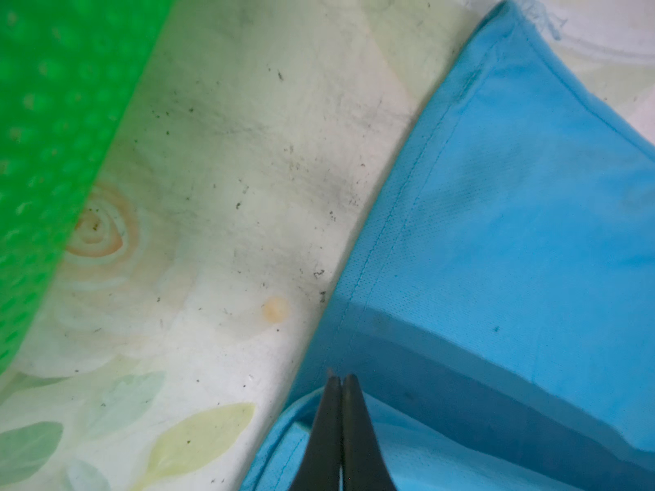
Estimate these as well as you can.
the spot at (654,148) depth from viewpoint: 139 mm
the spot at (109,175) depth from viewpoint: 117 mm
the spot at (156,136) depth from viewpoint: 117 mm
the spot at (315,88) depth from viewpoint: 120 mm
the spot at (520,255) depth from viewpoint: 140 mm
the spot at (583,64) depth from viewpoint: 132 mm
